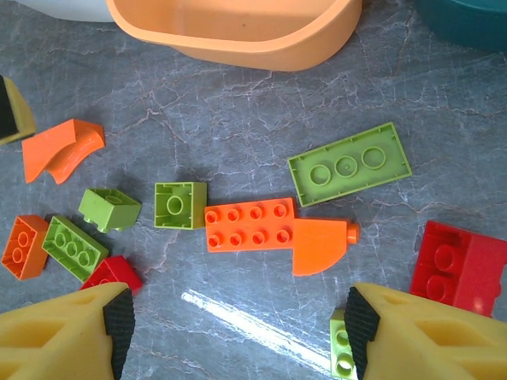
Switching sharp focus from the red lego at (461,264) to the lime green brick at (179,201), should the focus distance move nearer or farther?
Farther.
Which of the lime green brick at (179,201) or the red lego at (461,264) could the wrist camera touch with a shorter straight move?
The red lego.
Are both of these false from the camera's view: 'the lime green brick at (179,201) is left of the gripper' and 'the gripper is right of the lime green brick at (179,201)'?
No.
Hauling the red lego at (461,264) over to the lime green brick at (179,201), which side of the red lego at (461,264) is the trailing side, left or right?
Right.
